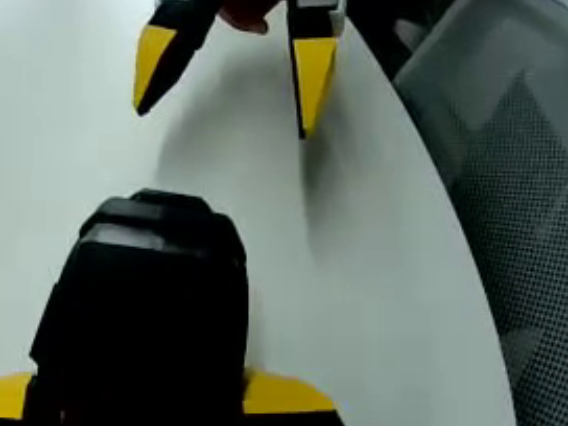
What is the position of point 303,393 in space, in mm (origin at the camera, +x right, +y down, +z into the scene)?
(7, 45, 105)

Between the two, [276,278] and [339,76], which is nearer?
[276,278]

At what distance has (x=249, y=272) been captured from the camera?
0.203 meters

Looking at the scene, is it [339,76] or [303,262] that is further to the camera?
[339,76]

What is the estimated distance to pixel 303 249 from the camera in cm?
22.4

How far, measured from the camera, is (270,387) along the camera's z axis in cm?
10.6

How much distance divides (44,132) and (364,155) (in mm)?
210

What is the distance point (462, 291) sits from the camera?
23.5 centimetres

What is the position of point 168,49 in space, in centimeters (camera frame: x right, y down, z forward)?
(-5.7, -8.5, 21.2)

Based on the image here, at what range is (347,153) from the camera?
0.977 feet

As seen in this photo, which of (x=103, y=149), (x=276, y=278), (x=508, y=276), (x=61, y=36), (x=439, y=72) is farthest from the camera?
(x=439, y=72)

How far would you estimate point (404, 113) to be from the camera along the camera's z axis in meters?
0.369

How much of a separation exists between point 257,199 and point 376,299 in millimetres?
84

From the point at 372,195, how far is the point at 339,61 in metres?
0.195

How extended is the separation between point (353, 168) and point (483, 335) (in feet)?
0.440

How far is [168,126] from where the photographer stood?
0.865ft

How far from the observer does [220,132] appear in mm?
274

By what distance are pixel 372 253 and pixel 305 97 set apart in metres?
0.090

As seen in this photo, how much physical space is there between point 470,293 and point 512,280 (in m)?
0.052

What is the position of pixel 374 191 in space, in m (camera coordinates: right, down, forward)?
(0.058, -0.013, 0.276)

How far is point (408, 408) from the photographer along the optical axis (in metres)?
0.176

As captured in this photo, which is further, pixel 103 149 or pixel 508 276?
pixel 508 276

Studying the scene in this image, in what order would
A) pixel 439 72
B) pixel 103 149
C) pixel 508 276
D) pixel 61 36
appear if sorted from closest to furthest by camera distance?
pixel 103 149, pixel 508 276, pixel 61 36, pixel 439 72
